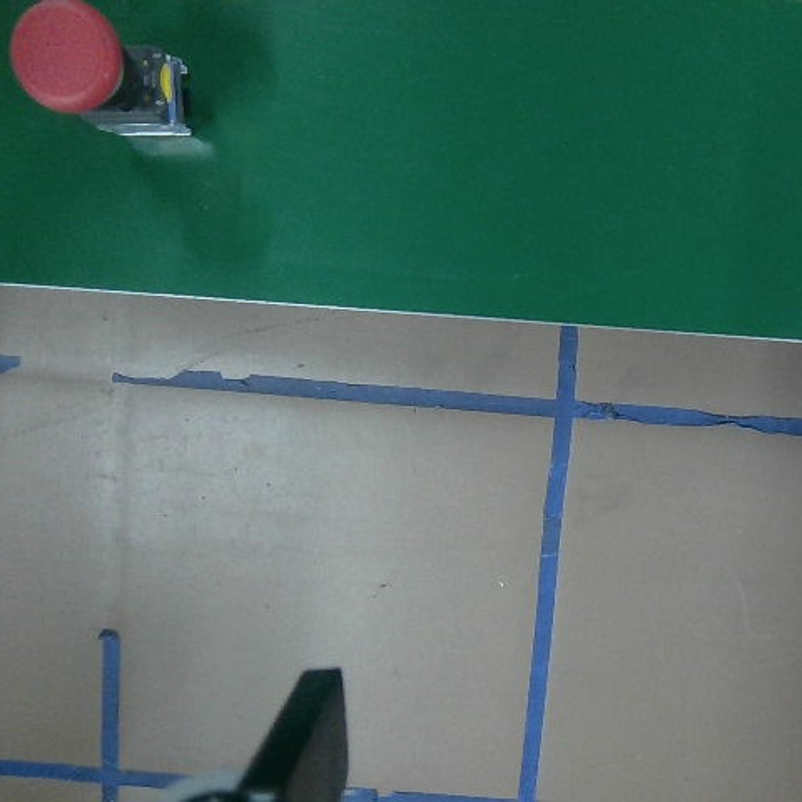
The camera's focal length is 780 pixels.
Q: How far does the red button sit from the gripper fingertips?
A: Approx. 29.1 centimeters.
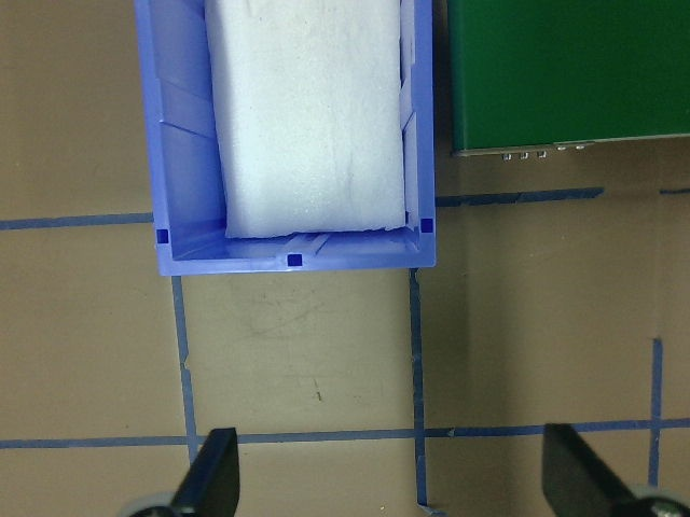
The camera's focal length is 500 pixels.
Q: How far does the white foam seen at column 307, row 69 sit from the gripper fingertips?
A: Approx. 36.3 centimeters.
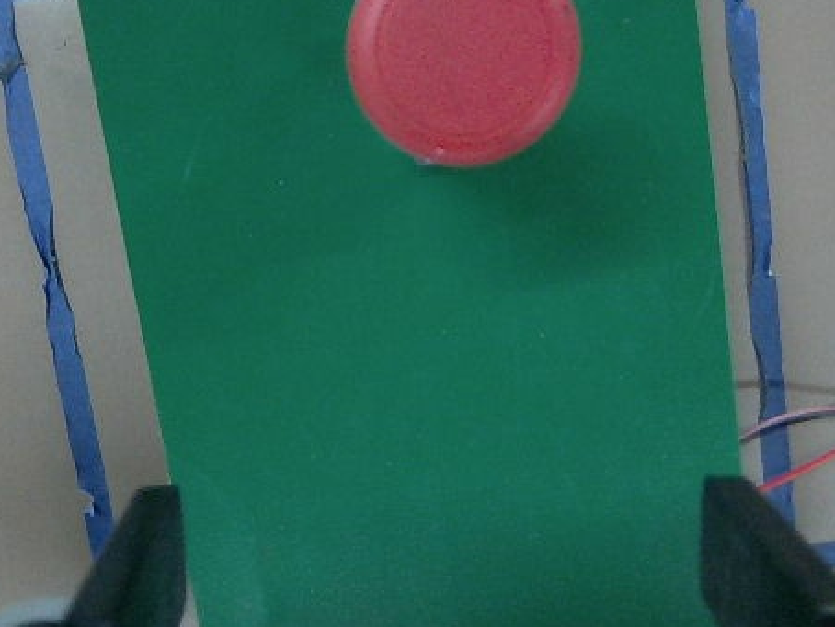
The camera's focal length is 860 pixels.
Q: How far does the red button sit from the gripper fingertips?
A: Approx. 9.0 centimeters.
